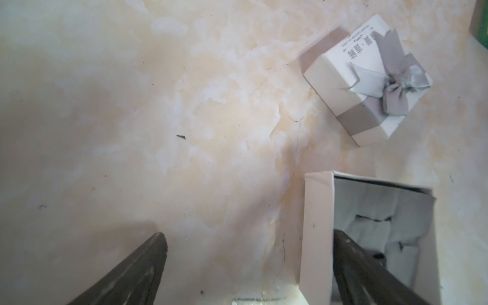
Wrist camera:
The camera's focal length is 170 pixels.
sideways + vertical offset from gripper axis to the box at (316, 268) right: 4.1 cm, down: 1.8 cm
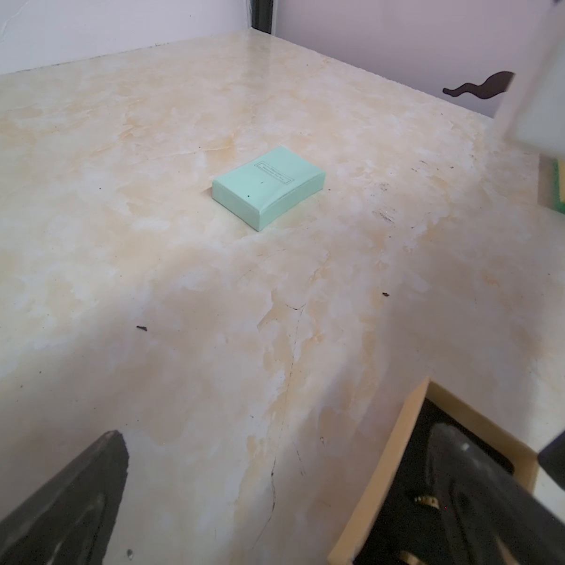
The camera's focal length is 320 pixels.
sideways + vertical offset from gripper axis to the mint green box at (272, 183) left: 0.2 cm, up: 3.4 cm
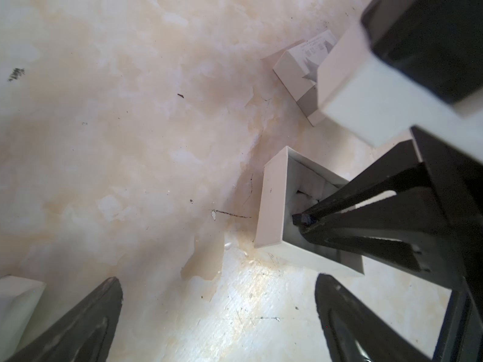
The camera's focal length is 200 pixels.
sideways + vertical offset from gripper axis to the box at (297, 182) right: 6.6 cm, up: 0.6 cm
